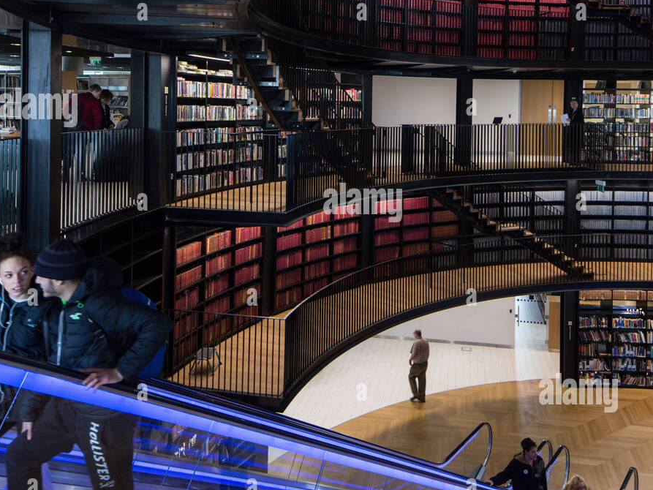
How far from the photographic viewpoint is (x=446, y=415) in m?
13.0

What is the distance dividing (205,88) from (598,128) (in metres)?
7.04

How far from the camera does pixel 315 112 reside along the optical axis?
9.55m

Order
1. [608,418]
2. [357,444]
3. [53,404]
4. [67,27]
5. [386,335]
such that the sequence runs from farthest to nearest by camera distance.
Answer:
[386,335] → [608,418] → [67,27] → [357,444] → [53,404]

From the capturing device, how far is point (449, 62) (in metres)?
13.1

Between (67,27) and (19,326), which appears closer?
(19,326)

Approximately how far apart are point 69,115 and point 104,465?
7.11m

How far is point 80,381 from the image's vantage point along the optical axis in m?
2.64

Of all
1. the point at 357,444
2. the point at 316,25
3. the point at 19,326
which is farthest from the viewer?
the point at 316,25

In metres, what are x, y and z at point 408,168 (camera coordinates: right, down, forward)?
(1.25, -1.16, 12.28)

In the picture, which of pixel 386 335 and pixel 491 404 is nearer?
pixel 491 404

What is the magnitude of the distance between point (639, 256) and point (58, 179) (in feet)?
38.7

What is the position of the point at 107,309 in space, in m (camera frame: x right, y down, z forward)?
(-0.84, 0.25, 3.14)

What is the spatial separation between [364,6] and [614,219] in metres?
6.61

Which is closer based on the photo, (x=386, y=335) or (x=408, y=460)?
(x=408, y=460)

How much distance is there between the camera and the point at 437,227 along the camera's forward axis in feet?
50.8

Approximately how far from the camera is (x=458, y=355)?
638 inches

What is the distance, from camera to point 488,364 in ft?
51.5

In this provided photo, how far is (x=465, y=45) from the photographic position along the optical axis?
13764 millimetres

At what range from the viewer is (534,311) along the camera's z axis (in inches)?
712

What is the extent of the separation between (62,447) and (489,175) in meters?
11.4

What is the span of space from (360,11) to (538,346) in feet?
27.2

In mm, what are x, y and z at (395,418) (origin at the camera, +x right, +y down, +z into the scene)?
(1089, 2744, 12805)
